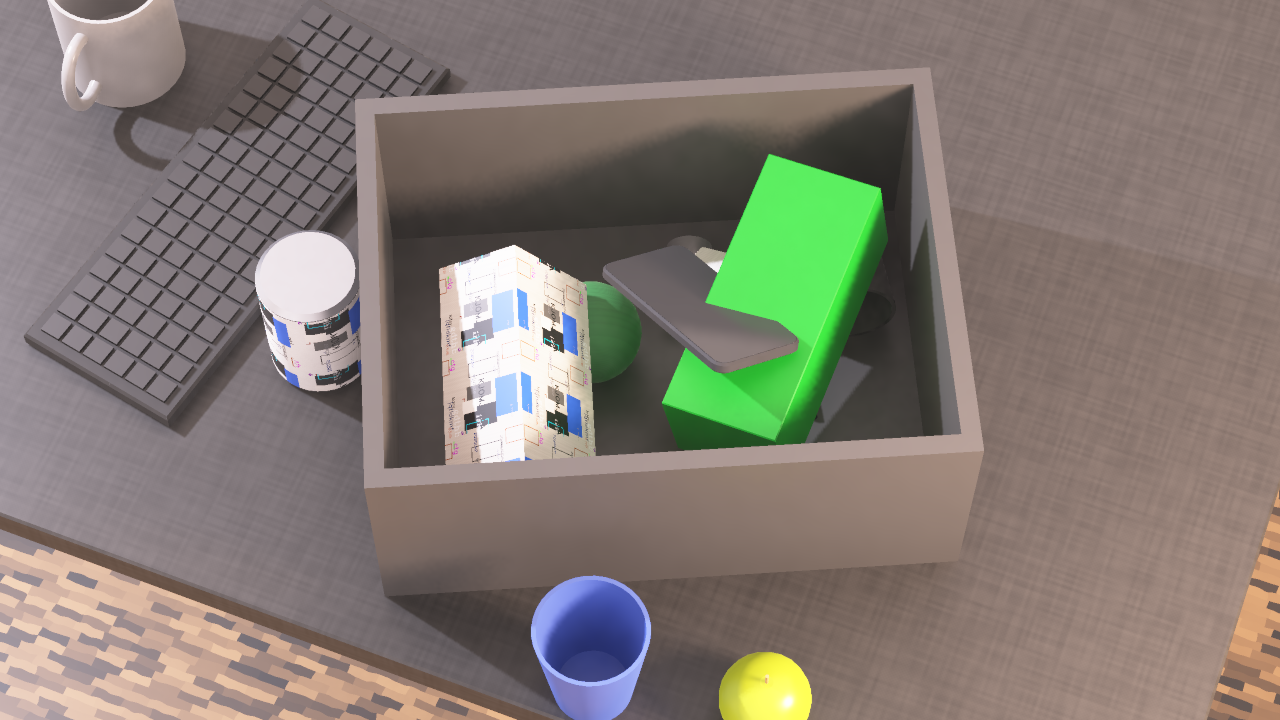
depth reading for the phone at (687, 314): 191 cm.
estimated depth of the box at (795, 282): 192 cm.
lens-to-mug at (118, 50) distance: 211 cm.
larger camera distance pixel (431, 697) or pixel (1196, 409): Pixel (431, 697).
